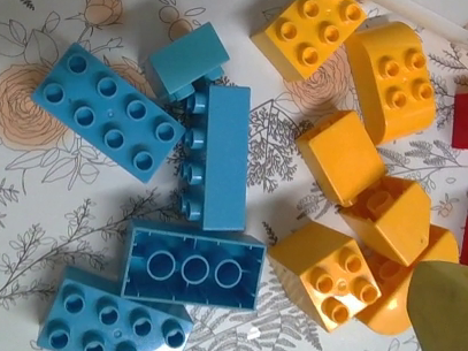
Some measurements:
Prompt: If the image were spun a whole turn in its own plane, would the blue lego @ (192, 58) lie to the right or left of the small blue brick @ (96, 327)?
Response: right

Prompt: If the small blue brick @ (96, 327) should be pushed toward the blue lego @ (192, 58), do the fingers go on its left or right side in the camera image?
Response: left

